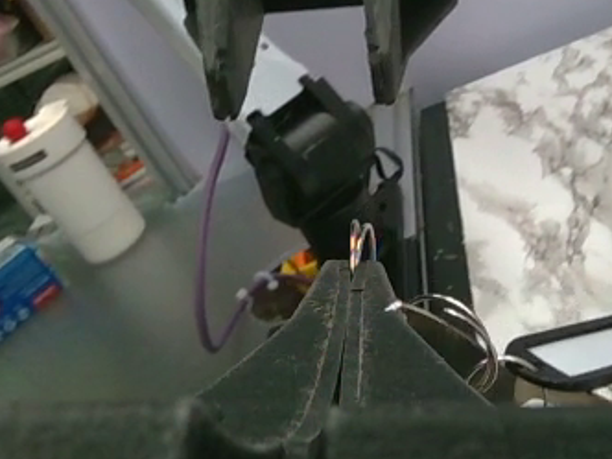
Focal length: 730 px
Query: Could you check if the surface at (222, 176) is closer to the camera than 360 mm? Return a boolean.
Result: false
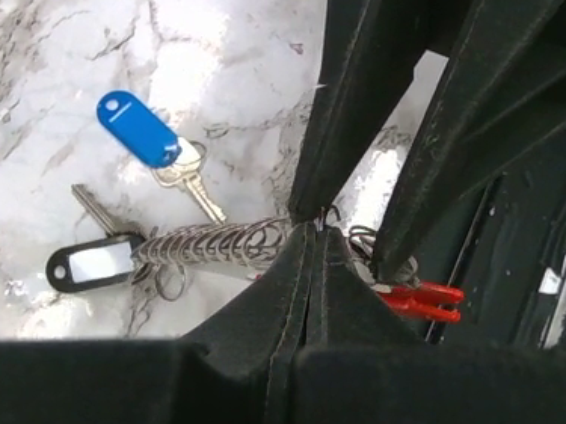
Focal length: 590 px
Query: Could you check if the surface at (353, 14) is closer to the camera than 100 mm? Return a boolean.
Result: false
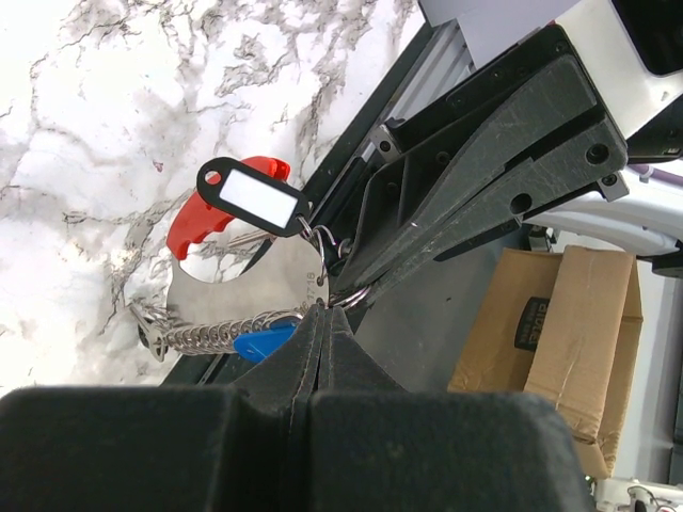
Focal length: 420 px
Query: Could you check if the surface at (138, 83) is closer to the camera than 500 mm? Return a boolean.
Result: true
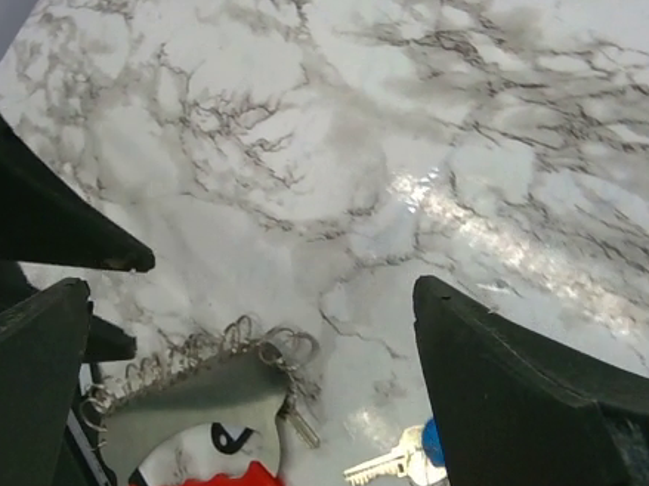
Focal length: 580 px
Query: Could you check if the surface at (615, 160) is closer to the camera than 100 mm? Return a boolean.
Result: false
